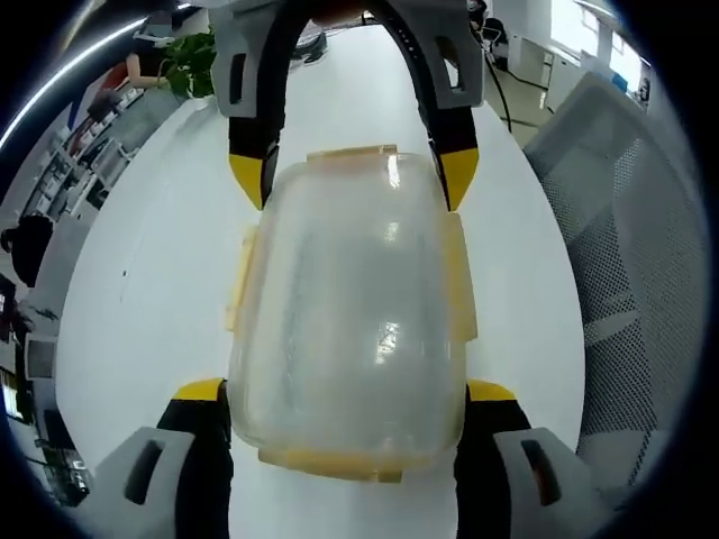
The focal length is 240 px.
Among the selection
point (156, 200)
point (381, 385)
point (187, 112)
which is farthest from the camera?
point (187, 112)

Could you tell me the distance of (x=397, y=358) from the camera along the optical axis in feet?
0.317

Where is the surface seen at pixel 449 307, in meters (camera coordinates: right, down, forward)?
(0.045, 0.016, 0.105)

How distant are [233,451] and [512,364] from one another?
0.759 feet

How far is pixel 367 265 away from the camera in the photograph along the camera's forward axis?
0.118 metres

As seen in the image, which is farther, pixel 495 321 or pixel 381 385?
pixel 495 321

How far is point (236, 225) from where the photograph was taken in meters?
0.236

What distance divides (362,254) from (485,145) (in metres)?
0.240

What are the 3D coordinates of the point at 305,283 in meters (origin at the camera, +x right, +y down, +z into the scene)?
(-0.025, 0.006, 0.120)

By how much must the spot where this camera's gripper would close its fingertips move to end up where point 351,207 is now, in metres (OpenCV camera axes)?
(0.001, -0.089, 0.012)

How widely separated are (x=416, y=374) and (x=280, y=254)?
0.094 m

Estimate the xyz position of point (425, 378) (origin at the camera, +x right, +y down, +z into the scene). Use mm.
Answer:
(30, 45, 91)

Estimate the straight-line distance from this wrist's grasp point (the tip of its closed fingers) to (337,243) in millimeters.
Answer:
67

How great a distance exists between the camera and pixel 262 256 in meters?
0.130

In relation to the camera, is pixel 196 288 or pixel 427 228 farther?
pixel 196 288

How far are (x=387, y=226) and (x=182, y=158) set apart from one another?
51.1 centimetres

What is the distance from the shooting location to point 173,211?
0.936 ft

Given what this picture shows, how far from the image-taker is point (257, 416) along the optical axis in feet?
0.300

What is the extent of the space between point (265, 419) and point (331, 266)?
0.275 ft

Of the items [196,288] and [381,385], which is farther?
[196,288]

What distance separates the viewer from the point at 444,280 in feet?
0.365

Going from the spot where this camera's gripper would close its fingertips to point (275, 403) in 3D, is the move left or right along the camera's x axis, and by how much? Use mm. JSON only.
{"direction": "left", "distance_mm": 34}

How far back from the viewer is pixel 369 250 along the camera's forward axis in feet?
0.401

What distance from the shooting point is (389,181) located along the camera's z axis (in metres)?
0.142

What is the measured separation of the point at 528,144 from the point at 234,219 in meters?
0.381

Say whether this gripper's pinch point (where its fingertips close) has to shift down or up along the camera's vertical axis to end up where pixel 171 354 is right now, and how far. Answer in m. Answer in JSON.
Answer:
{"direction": "down", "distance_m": 0.036}

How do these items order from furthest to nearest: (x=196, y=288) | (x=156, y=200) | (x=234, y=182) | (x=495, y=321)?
1. (x=156, y=200)
2. (x=234, y=182)
3. (x=196, y=288)
4. (x=495, y=321)
